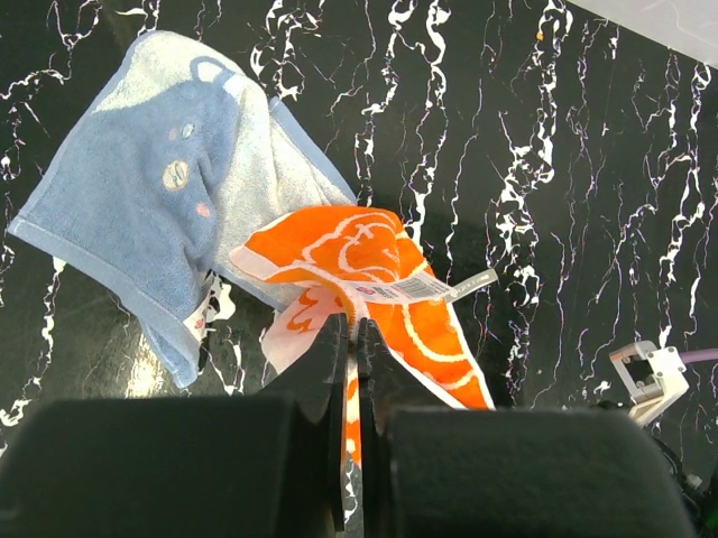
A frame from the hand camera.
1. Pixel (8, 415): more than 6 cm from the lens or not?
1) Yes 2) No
2)
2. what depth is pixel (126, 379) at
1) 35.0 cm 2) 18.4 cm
1)
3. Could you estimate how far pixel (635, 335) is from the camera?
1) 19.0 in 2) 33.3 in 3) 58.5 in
1)
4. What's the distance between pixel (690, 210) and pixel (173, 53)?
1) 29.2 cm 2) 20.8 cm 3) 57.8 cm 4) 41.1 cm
3)
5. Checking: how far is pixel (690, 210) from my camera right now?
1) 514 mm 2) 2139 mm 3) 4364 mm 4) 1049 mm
1)
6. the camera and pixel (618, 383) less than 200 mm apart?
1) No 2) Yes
1)
